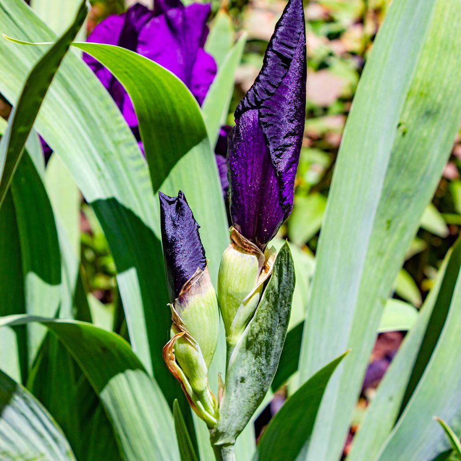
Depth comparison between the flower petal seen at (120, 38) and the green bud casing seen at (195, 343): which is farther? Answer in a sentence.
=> Comparing how far the flower petal seen at (120, 38) and the green bud casing seen at (195, 343) are from the camera, the farther is the flower petal.
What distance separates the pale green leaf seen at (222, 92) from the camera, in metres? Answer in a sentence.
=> The distance from the camera to the pale green leaf seen at (222, 92) is 0.402 metres.
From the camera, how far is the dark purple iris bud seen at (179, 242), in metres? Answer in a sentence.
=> The estimated depth of the dark purple iris bud seen at (179, 242) from the camera is 0.277 metres.
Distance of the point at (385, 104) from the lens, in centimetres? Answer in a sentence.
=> The camera is separated from the point at (385, 104) by 36.1 centimetres.
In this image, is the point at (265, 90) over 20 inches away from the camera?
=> No.
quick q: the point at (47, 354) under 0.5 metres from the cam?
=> Yes.
